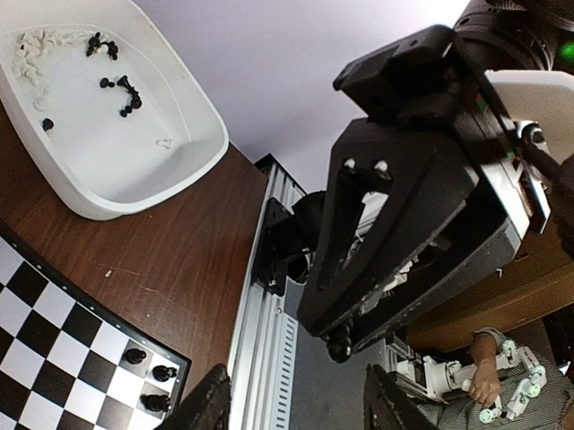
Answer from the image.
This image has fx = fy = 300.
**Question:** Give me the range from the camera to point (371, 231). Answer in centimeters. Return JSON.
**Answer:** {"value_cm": 9.1}

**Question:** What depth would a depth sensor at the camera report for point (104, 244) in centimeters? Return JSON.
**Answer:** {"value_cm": 28.7}

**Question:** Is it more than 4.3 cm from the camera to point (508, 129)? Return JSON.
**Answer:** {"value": true}

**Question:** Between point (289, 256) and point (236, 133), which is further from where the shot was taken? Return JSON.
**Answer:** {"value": "point (236, 133)"}

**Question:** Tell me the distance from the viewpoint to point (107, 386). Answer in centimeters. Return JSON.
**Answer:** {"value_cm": 21.0}

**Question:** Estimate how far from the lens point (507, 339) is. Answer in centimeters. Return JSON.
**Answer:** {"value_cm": 77.5}

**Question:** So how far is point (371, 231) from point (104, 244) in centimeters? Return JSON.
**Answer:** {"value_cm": 30.6}

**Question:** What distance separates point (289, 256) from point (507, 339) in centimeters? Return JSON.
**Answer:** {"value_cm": 82.7}

